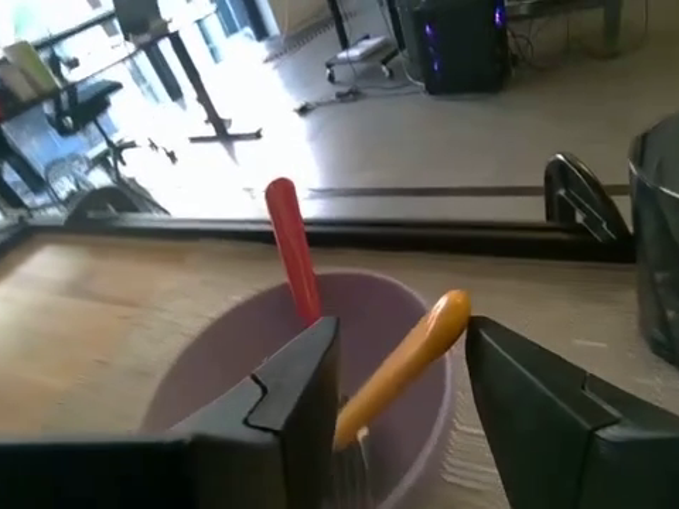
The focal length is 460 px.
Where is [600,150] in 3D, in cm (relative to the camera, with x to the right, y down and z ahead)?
(112.6, -44.9, 191.0)

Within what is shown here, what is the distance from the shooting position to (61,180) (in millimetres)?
2804

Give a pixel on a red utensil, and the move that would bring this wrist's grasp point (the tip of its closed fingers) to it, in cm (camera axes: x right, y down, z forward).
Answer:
(290, 269), offset (-4.4, -1.0, 15.0)

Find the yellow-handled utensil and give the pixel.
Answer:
(403,359)

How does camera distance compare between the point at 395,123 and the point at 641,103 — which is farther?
the point at 395,123

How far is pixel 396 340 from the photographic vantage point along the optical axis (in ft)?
0.791

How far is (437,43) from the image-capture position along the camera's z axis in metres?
2.857

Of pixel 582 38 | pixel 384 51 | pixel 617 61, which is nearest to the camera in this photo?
pixel 617 61

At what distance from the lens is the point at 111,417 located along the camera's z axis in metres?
0.343

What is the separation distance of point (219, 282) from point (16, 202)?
2.509 metres

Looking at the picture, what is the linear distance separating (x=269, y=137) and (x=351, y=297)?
3.074 m

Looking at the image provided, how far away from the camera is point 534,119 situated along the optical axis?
90.47 inches

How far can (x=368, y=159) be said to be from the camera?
8.196 ft

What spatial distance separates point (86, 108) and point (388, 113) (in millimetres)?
1842

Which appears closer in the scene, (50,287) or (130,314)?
(130,314)

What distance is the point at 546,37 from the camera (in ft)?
10.197

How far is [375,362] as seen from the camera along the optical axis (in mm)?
252

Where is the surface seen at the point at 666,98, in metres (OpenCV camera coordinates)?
(1.538, -0.735, 2.053)

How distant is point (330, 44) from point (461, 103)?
2197 mm
